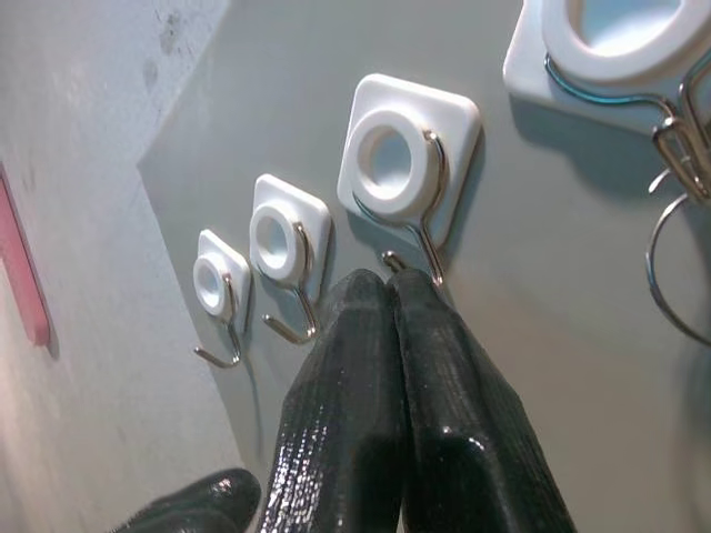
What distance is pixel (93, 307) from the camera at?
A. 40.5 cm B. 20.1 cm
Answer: A.
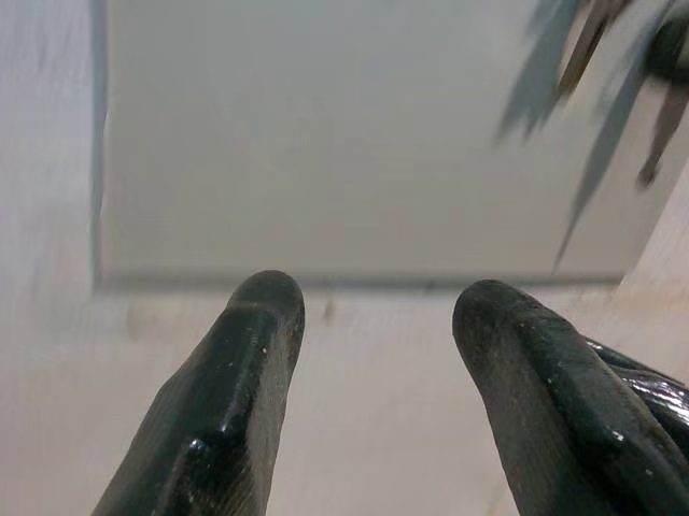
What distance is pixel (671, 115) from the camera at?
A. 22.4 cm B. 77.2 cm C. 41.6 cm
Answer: A.
